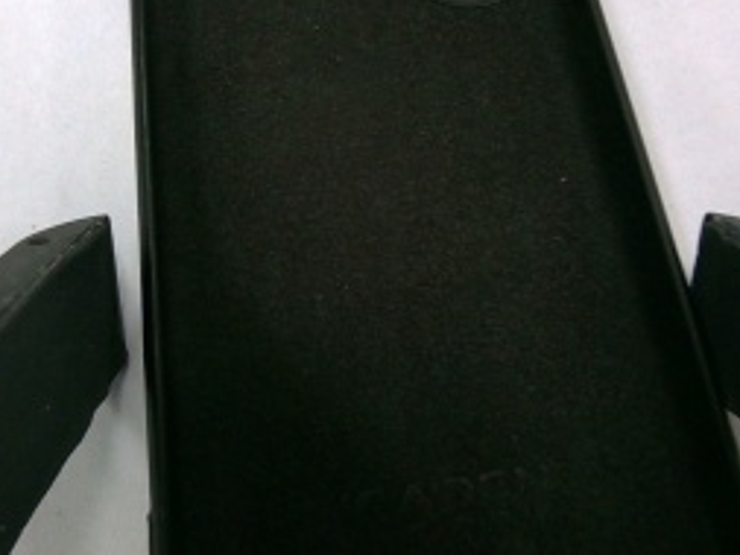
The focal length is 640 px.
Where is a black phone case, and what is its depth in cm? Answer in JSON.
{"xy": [402, 264], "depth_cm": 8.9}
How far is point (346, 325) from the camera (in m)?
0.086
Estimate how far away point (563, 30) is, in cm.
10.1
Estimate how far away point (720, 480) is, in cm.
8.1
